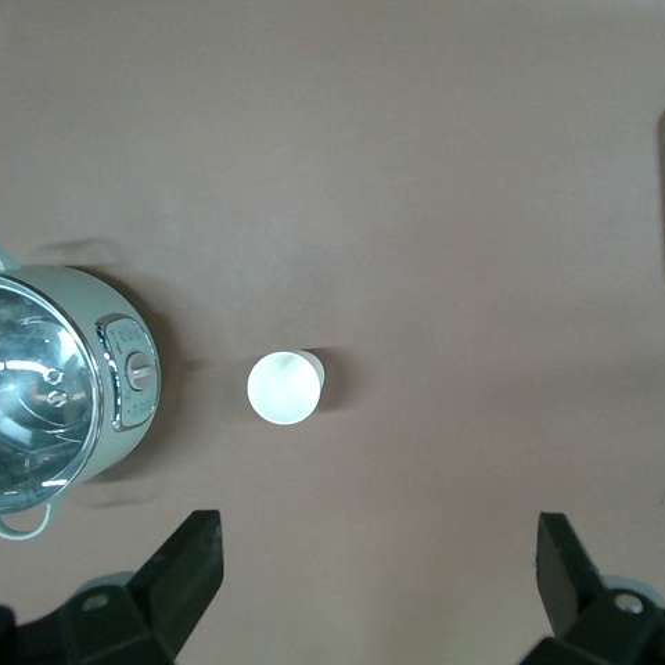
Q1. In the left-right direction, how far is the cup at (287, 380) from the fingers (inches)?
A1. 4.9 in left

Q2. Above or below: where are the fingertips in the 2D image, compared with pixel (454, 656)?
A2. above

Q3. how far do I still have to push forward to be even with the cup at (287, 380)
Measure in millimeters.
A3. 404 mm

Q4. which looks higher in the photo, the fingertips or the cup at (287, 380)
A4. the cup at (287, 380)

